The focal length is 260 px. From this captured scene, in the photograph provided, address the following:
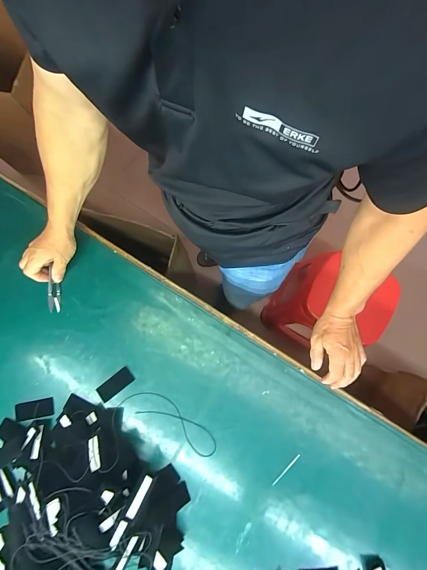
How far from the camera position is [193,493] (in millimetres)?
493

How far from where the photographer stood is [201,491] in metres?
0.494

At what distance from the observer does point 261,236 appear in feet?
1.437

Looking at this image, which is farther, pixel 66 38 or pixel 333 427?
pixel 333 427

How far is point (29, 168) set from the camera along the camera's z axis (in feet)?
4.330

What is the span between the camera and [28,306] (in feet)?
1.865

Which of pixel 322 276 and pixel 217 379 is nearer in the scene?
pixel 217 379

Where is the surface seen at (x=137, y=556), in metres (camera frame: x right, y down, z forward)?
(-0.125, 0.445, 0.431)

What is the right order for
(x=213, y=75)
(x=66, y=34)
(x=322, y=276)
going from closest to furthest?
(x=213, y=75) → (x=66, y=34) → (x=322, y=276)

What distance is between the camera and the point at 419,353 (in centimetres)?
152.3

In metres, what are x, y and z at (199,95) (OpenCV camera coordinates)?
(-0.011, -0.142, 0.197)

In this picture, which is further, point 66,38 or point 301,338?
point 301,338

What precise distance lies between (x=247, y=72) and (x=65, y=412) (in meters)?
0.595

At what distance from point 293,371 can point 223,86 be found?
1.610 feet

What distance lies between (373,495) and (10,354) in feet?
2.461

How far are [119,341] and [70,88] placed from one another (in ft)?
1.388

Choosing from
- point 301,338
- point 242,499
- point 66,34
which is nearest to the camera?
point 66,34

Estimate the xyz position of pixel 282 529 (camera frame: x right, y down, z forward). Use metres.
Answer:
(0.127, 0.447, 0.481)

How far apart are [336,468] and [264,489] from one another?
0.458 ft

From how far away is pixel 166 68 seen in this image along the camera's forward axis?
0.189 meters

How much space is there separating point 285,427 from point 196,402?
0.178 metres

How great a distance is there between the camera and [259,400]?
1.711ft

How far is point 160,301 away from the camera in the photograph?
55.9 cm
